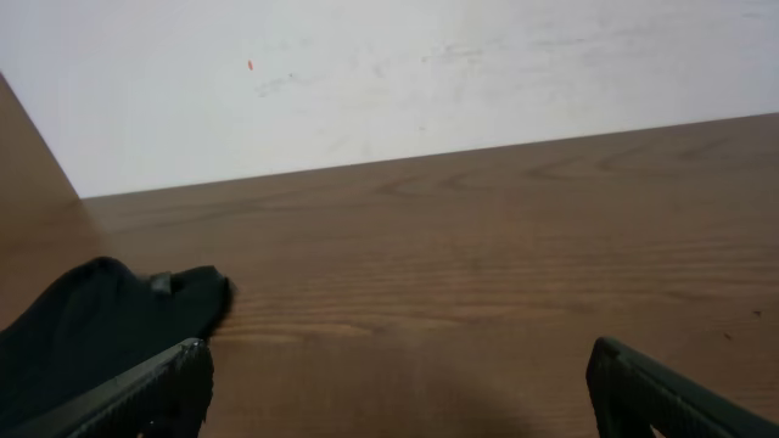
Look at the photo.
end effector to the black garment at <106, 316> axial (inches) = 7.4
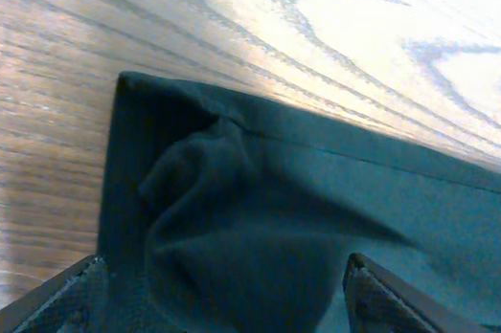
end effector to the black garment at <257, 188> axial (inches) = 2.3
